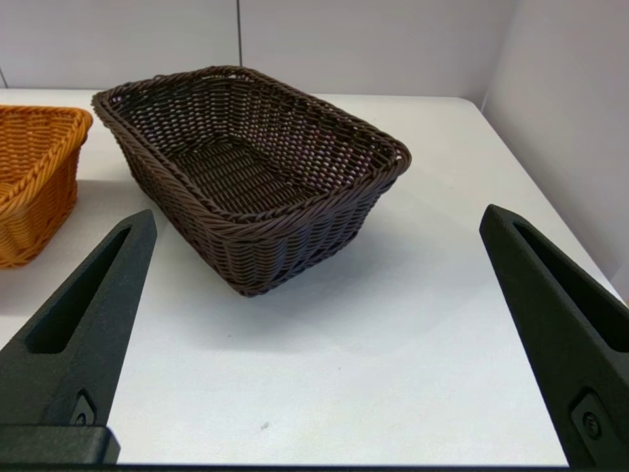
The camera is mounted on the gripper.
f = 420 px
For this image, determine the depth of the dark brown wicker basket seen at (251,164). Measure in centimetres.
roughly 48cm
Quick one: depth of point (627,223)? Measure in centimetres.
roughly 43cm
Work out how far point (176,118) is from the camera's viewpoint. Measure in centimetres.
roughly 47cm
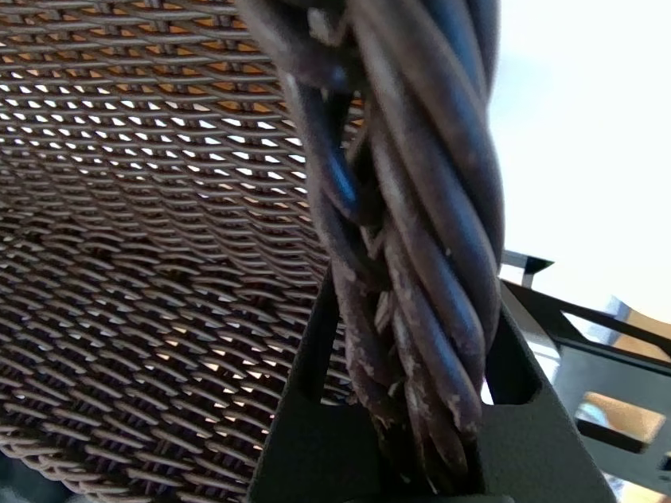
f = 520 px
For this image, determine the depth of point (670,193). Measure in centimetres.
roughly 26cm
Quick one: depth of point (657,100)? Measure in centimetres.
roughly 24cm
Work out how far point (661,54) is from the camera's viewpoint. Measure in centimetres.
roughly 23cm
